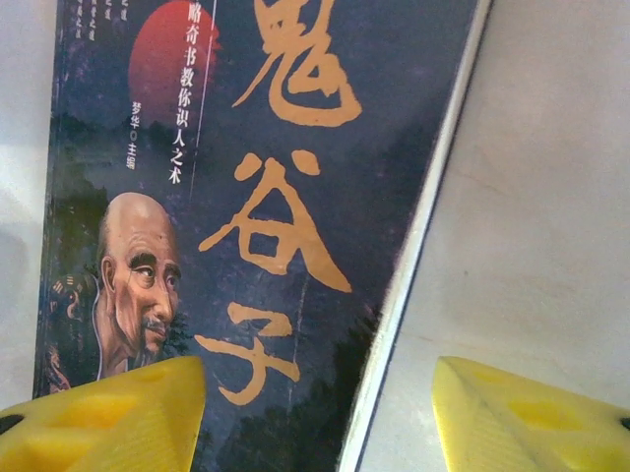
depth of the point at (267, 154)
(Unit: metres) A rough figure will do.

about 0.10 metres

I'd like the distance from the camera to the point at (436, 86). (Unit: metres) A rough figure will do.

about 0.08 metres

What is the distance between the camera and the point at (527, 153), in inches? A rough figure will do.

about 3 inches

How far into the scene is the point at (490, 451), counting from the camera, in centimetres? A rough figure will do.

about 6 centimetres

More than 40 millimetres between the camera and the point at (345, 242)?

yes

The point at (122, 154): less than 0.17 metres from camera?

yes

